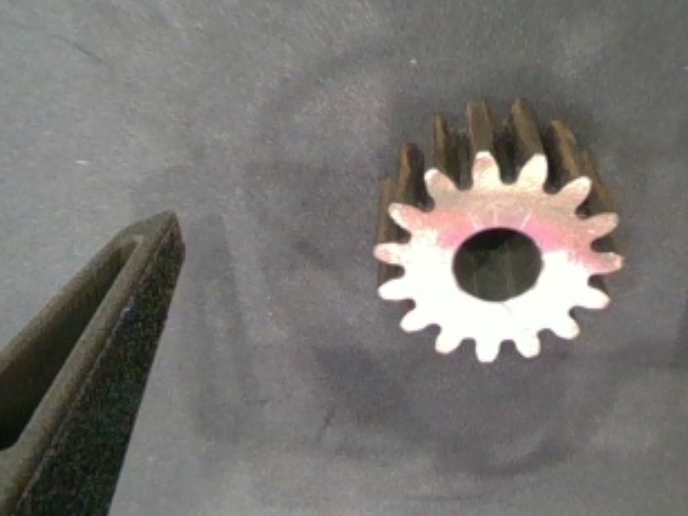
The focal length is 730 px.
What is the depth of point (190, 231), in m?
0.149
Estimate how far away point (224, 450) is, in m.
0.185
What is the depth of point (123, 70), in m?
0.131
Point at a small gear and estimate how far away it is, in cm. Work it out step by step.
Location: (497, 220)
Edges: (375, 243), (617, 218)
Apparent size = √((617 − 375)² + (243 − 218)²) = 243 px
Actual size ≈ 4.0 cm
Distance = focal length × actual size ÷ apparent size = 730 × 4.0 ÷ 243 = 12.0 cm
